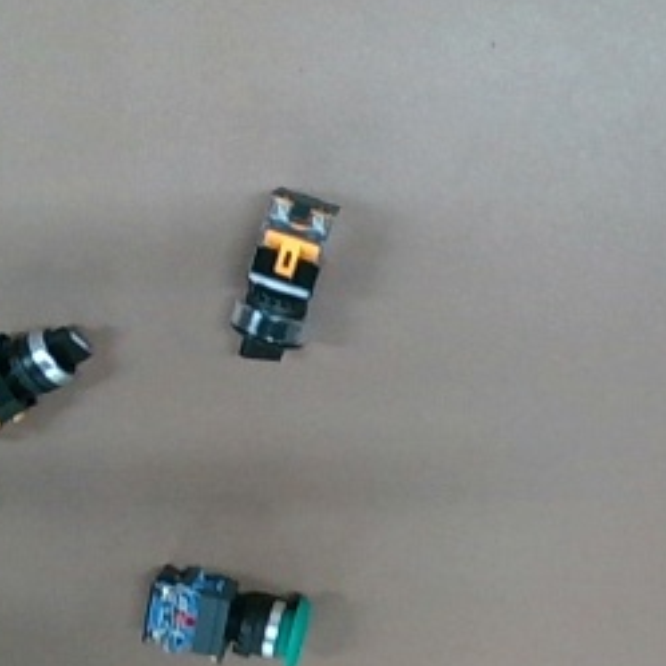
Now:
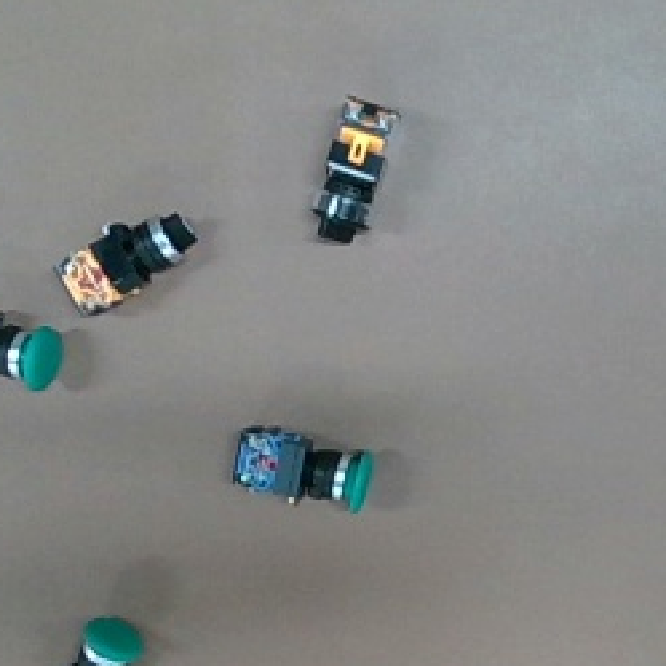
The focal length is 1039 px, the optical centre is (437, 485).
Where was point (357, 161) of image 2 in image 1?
[286, 272]
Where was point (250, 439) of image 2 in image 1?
[162, 591]
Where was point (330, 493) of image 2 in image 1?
[260, 650]
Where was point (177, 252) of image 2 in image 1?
[66, 373]
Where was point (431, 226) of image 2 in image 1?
[379, 337]
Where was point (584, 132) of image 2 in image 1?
[564, 228]
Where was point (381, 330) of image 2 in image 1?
[318, 458]
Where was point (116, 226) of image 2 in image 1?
out of view
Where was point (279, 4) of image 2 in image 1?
[186, 65]
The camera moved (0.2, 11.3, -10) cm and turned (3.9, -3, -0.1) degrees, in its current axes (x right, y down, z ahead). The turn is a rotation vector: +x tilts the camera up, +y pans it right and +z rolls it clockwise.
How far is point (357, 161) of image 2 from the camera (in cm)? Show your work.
Same point in image 1: (286, 272)
Lens distortion: small
Without the rotation = (286, 272) rotated by (-3.9, 3, 0.1) degrees = (343, 346)
Parallax in y = 346 - 161 = 185 px
Pixels from centre = 346 - 485 = -139 px
Depth = (focal length * move down - pixels from centre * move ahead) / parallax = (1039 * 11.3 - (-139) * (-10)) / 185 = (11740.7 - 1390) / 185 = 10350.7 / 185 = 55.9 cm
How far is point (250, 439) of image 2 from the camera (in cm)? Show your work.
Same point in image 1: (162, 591)
Lens distortion: small
Without the rotation = (162, 591) rotated by (-3.9, 3, 0.1) degrees = (217, 661)
Parallax in y = 661 - 439 = 222 px
Pixels from centre = 661 - 485 = 176 px
Depth = (focal length * move down - pixels from centre * move ahead) / parallax = (1039 * 11.3 - 176 * (-10)) / 222 = (11740.7 - (-1760)) / 222 = 13500.7 / 222 = 60.8 cm
